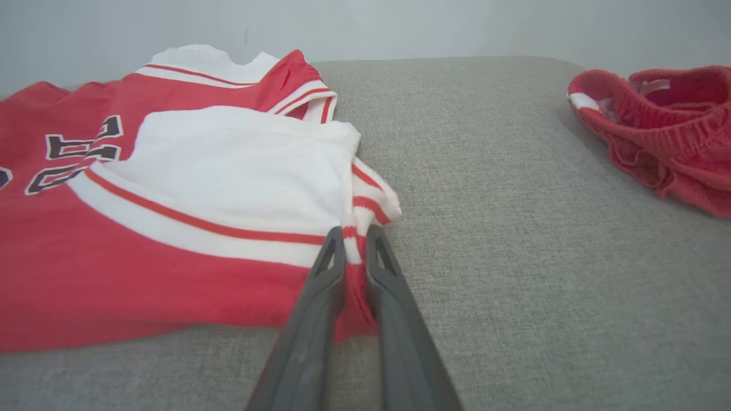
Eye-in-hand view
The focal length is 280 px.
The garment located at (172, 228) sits 126 mm from the camera.
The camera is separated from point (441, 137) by 191 mm.
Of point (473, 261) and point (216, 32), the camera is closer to point (473, 261).
